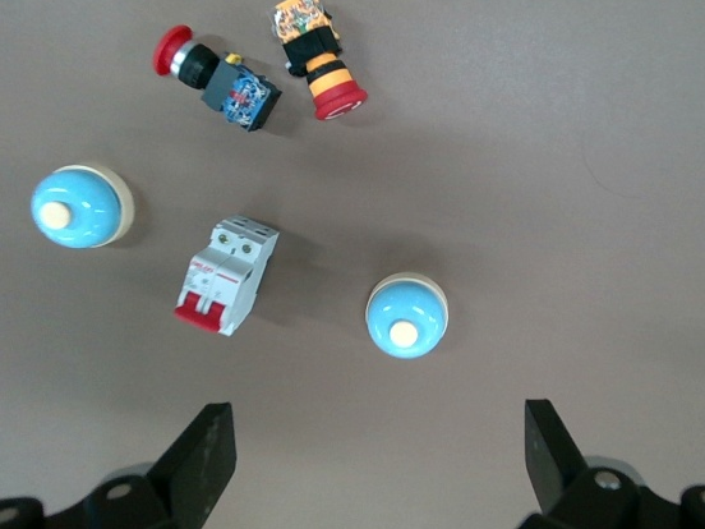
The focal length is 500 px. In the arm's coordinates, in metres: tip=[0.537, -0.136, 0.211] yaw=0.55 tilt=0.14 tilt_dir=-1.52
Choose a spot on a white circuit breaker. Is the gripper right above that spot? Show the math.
White circuit breaker: at (217, 298)
Where the gripper would land: (414, 238)
Offset right in the image ≈ -0.127 m
Offset up in the image ≈ -0.024 m
Image right, in the arm's axes = (cos(yaw), sin(yaw)) = (cos(0.55), sin(0.55)) = (0.853, 0.523)
Image up, in the arm's axes = (-sin(yaw), cos(yaw)) = (-0.523, 0.853)
Move = offset right × image right + offset up × image up = -0.127 × (0.853, 0.523) + (-0.024) × (-0.523, 0.853) = (-0.096, -0.087) m
New position = tip + move = (0.537, -0.136) + (-0.096, -0.087) = (0.441, -0.223) m
Length of the move = √((-0.096)² + (-0.087)²) = 0.130 m
Lined up (within 0.02 m)? 0.130 ≥ 0.02, so no
